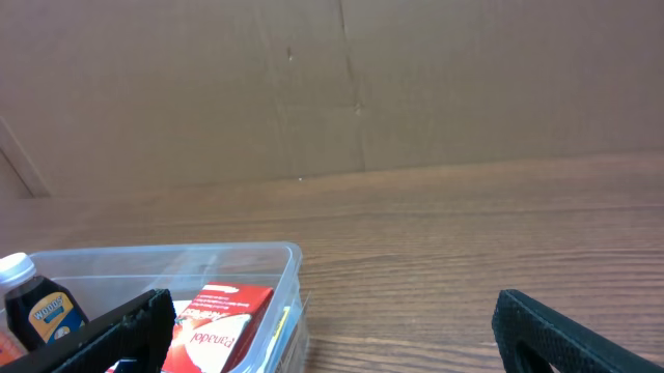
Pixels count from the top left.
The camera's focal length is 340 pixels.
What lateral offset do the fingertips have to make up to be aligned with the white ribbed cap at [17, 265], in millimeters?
297 millimeters left

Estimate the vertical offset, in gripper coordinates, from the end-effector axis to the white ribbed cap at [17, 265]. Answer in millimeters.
130 millimeters down

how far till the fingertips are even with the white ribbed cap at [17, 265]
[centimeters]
about 18.2 centimeters

